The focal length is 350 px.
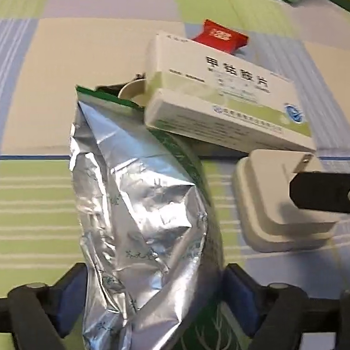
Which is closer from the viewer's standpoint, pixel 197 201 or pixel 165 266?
pixel 165 266

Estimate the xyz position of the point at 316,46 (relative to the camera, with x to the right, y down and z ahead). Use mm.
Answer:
(170, -153, 369)

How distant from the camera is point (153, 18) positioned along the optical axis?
324 mm

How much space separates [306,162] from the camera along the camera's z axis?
21.5 cm

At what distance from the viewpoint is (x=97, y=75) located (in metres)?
0.258

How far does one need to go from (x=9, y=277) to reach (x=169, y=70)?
0.148 meters

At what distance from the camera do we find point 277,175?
0.661 ft

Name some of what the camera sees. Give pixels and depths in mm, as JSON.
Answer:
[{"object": "adapter", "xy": [261, 193], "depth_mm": 191}, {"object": "crumpled silver foil bag", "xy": [136, 207], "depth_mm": 141}, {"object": "red snack packet", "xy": [221, 35], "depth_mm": 288}]

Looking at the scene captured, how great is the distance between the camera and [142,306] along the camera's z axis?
0.121 meters

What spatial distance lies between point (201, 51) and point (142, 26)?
117 mm

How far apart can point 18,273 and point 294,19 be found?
16.60 inches

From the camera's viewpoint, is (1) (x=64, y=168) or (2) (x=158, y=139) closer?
(2) (x=158, y=139)

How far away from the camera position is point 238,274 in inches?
4.83

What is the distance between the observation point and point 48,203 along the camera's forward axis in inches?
7.43

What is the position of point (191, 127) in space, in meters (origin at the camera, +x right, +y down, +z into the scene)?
(0.009, -0.027, 0.199)

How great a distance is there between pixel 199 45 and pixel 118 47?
0.091 meters

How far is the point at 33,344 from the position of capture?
0.209 feet

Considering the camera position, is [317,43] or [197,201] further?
[317,43]
